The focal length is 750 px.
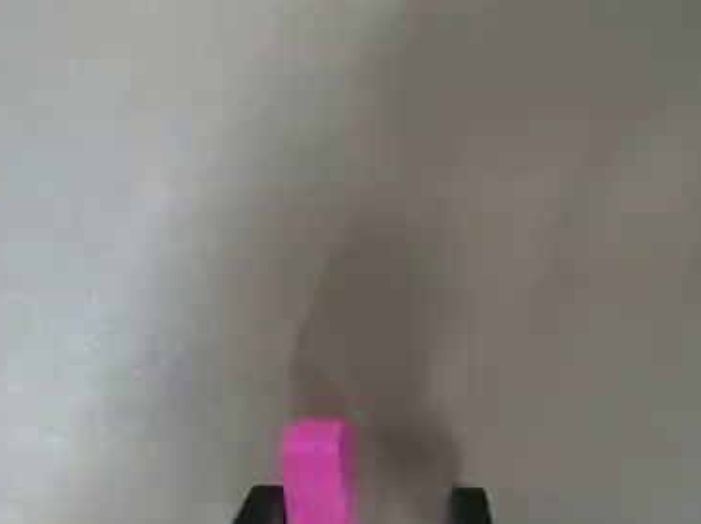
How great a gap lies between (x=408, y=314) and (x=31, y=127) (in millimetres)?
88

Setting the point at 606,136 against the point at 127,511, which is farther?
the point at 127,511

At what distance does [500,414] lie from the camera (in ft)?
0.512

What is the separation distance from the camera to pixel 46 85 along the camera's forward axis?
0.521 ft

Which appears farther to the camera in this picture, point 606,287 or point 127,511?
point 127,511

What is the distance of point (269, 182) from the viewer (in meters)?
0.155

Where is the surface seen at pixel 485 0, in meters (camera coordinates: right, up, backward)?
(0.026, 0.050, -0.143)

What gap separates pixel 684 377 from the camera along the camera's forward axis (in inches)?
5.86

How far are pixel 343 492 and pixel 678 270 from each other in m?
0.081

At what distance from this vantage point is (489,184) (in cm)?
14.9

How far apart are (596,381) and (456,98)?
65 millimetres

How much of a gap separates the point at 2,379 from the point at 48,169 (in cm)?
4.9

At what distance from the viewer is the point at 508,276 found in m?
0.151

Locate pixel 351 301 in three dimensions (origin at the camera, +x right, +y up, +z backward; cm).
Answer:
(0.0, -0.8, -15.7)

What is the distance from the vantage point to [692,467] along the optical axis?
152 millimetres

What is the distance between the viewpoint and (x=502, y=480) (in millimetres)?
158

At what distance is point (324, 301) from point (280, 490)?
3.9 cm

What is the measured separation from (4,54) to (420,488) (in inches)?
4.98

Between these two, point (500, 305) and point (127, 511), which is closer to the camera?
point (500, 305)

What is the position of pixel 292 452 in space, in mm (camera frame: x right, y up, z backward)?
(-11, -37, -145)

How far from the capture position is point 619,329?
14.9cm
